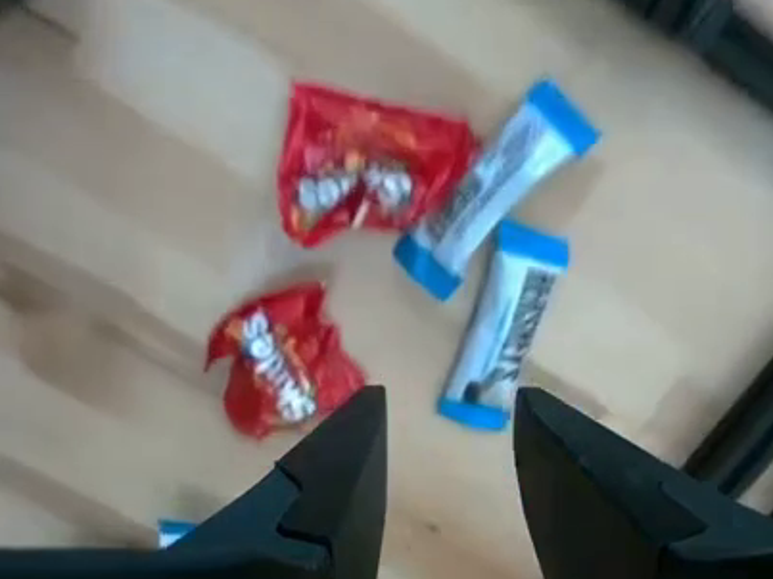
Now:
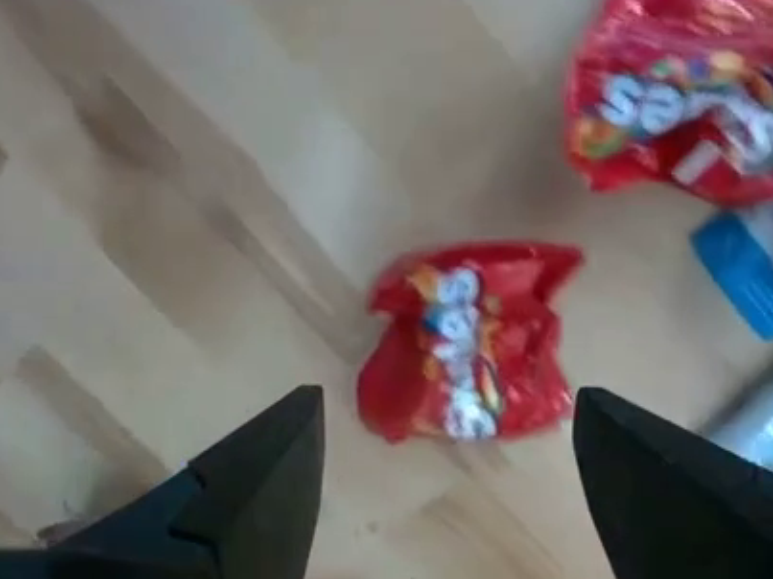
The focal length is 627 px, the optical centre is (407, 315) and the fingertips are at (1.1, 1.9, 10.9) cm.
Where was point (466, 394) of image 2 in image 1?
[290, 391]
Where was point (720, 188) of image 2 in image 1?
[383, 224]
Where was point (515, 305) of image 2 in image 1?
[295, 326]
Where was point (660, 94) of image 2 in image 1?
[325, 184]
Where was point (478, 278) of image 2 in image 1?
[266, 316]
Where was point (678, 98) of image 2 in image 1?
[334, 183]
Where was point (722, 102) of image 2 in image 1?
[363, 177]
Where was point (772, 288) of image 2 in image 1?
[437, 270]
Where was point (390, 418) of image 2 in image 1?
[250, 422]
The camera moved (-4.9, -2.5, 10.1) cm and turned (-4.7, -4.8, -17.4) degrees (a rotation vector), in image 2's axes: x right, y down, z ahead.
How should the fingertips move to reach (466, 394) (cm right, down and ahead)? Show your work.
Match in image 1: (290, 391)
Lens distortion: small
Without the rotation = (290, 391) rotated by (4.7, 4.8, 17.4) degrees = (334, 309)
Shift in x = 334 - 466 = -132 px
Pixels from centre = 334 - 407 = -73 px
Depth = (focal length · move right - pixels from centre · move ahead) / shift = (627 · (-4.9) - (-73) · 10.1) / (-132) = (-3072.3 - (-737.3)) / (-132) = -2335 / (-132) = 17.7 cm
Right of the camera = (x - centre x) · depth / focal length = (466 - 407) · 17.7 / 627 = 1.7 cm
Down from the camera = (y - centre y) · depth / focal length = (394 - 315) · 17.7 / 627 = 2.2 cm
From the fingertips = (right, down, depth) - fingertips = (1.7, 2.2, 17.7) - (1.1, 1.9, 10.9) = (0.6, 0.3, 6.8) cm
Between the fingers? no
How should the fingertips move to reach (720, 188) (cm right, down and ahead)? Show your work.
Match in image 1: (383, 224)
Lens distortion: small
Without the rotation = (383, 224) rotated by (4.7, 4.8, 17.4) degrees = (472, 176)
Shift in x = 472 - 720 = -248 px
Pixels from centre = 472 - 407 = 65 px
Depth = (focal length · move right - pixels from centre · move ahead) / shift = (627 · (-4.9) - 65 · 10.1) / (-248) = (-3072.3 - 656.5) / (-248) = -3728.8 / (-248) = 15.0 cm
Right of the camera = (x - centre x) · depth / focal length = (720 - 407) · 15.0 / 627 = 7.5 cm
Down from the camera = (y - centre y) · depth / focal length = (188 - 315) · 15.0 / 627 = -3.0 cm
From the fingertips = (right, down, depth) - fingertips = (7.5, -3.0, 15.0) - (1.1, 1.9, 10.9) = (6.4, -4.9, 4.1) cm
Between the fingers? no
